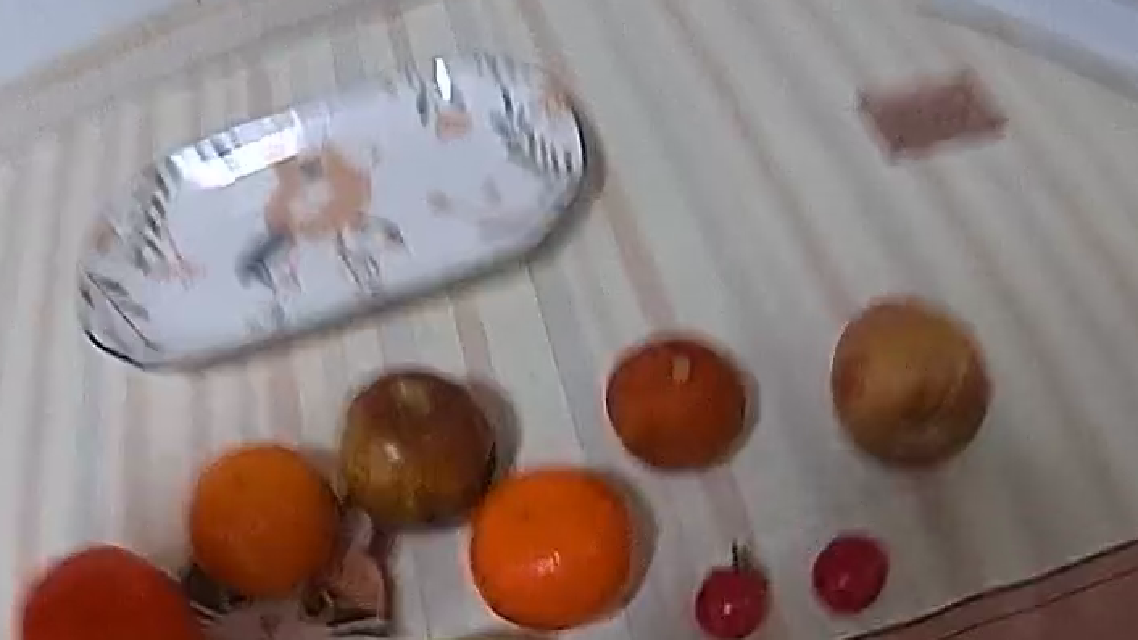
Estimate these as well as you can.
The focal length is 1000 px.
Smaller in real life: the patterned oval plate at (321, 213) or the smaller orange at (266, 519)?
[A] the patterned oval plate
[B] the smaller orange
[B]
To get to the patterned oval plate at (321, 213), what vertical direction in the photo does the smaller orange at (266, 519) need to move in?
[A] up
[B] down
[A]
